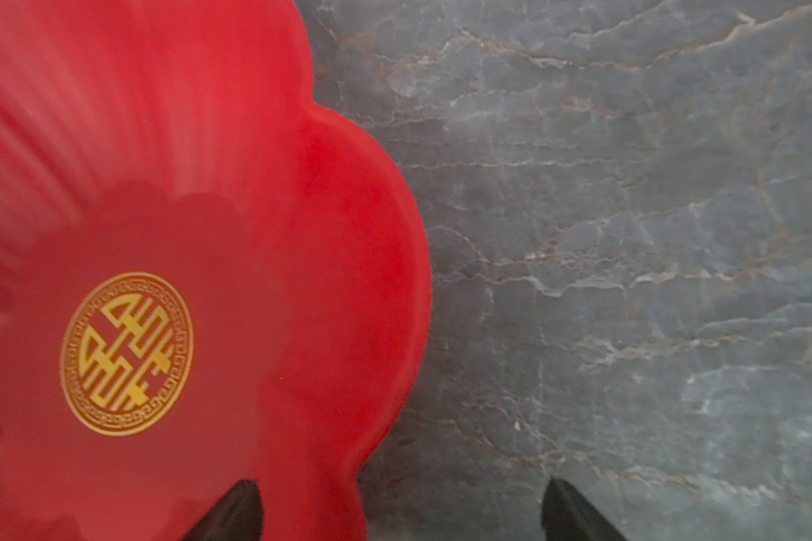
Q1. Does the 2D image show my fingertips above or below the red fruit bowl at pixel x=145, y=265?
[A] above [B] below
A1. B

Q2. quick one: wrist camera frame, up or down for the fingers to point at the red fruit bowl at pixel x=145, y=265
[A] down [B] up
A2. B

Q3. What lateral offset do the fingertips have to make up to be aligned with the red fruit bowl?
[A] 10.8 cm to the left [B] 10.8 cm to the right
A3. A

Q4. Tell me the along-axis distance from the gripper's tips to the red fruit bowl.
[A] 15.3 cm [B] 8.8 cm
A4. B

